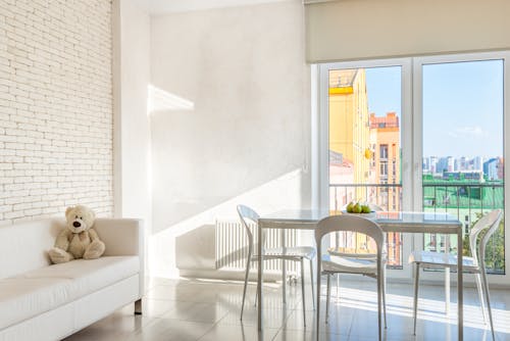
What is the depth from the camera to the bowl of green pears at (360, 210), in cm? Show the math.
Edge pixels: (344, 207), (374, 211)
True span across the view ~ 21.9 cm
Span in pixels = sqrt((374 - 344)**2 + (211 - 207)**2) = 30 px
Focal length ~ 480 px
Distance = focal length * true span / span in pixels = 480 * 21.9 / 30 = 350.4 cm
